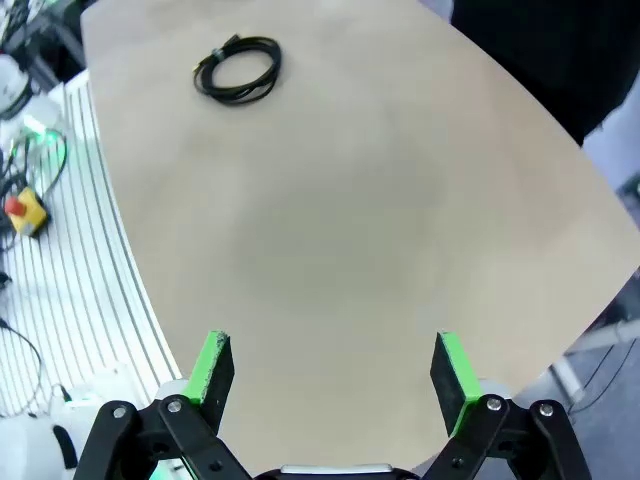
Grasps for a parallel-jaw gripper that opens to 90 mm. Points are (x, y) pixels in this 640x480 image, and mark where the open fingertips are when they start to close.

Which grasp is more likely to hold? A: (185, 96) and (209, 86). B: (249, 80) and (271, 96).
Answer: B

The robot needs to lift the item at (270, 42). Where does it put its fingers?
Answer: [[196, 86], [220, 76]]

